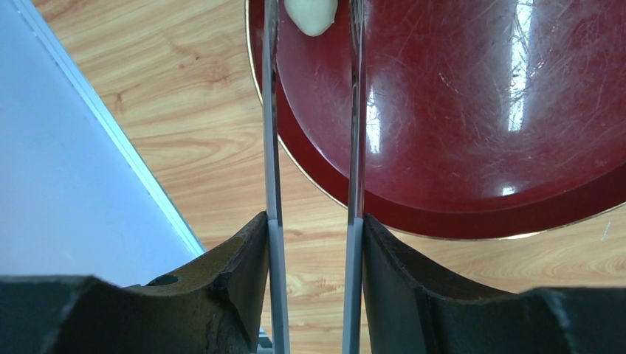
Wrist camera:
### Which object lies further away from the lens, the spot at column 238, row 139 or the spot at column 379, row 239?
the spot at column 238, row 139

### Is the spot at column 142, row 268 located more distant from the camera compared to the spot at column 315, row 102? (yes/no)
yes

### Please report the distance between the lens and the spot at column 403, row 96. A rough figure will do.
23 cm

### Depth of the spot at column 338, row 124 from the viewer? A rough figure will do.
25 cm

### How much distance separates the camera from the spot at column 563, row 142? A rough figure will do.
23 cm

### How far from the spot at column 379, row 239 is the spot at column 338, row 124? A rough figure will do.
15 cm

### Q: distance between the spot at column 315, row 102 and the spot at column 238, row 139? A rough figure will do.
8 cm

